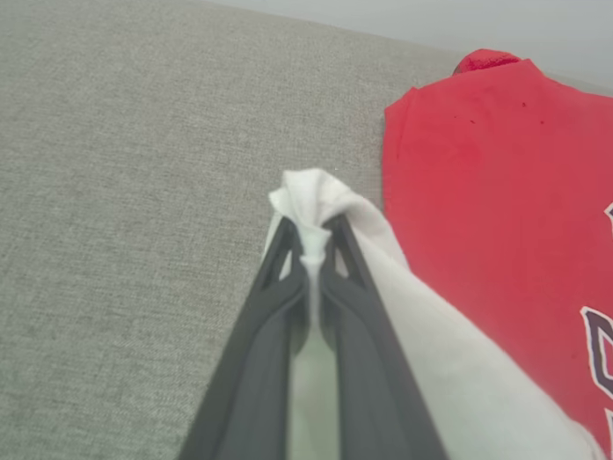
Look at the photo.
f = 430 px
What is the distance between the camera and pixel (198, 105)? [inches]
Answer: I'd estimate 10.2 inches.
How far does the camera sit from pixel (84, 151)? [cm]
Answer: Pixel (84, 151) sits about 22.1 centimetres away.
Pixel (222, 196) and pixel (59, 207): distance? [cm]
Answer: Estimated: 7.2 centimetres.
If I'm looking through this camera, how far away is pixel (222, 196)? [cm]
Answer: 21.5 centimetres or so.
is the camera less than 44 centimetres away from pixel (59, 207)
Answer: yes
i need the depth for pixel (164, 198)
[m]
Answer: The depth is 0.210 metres.
